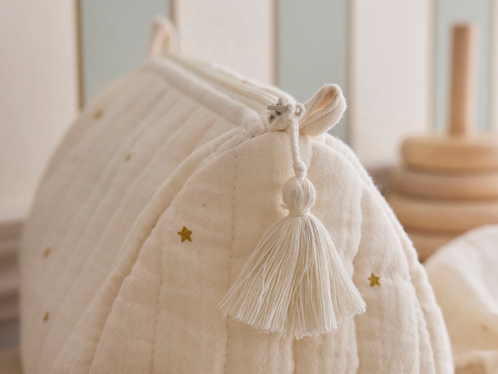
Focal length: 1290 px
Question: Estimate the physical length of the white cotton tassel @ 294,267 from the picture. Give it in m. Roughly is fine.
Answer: Maybe 0.09 metres.

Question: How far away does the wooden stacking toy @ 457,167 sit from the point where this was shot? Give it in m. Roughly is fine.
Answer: Approximately 0.85 metres.

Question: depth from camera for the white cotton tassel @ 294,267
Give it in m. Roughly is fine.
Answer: About 0.49 metres.

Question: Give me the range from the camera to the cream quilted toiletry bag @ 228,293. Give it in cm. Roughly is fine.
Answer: About 50 centimetres.

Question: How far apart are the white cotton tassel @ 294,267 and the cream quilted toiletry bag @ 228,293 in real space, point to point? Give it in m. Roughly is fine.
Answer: Approximately 0.03 metres.

